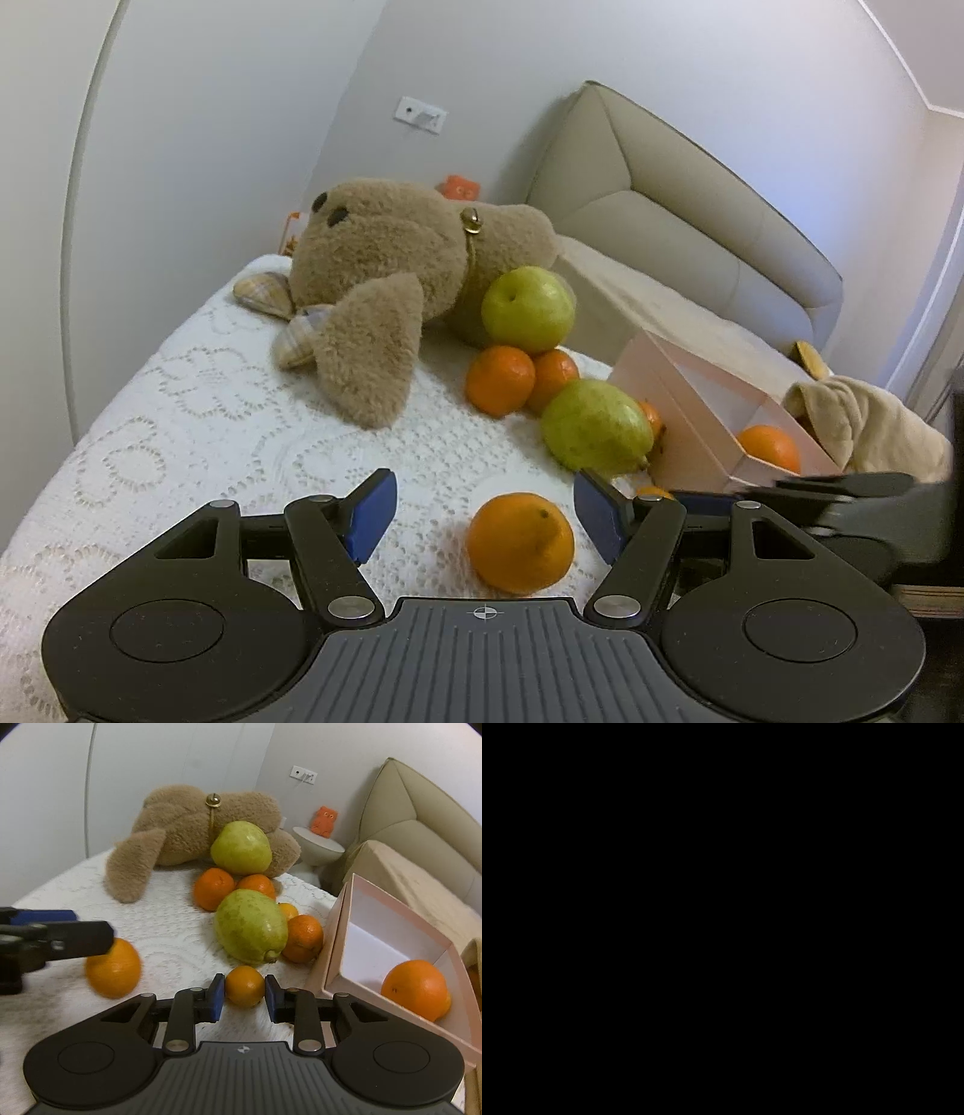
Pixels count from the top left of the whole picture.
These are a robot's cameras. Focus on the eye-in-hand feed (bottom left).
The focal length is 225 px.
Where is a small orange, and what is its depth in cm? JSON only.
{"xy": [244, 986], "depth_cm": 13.0}
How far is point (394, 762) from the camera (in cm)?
82.4
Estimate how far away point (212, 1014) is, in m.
0.091
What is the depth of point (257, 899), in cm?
17.5
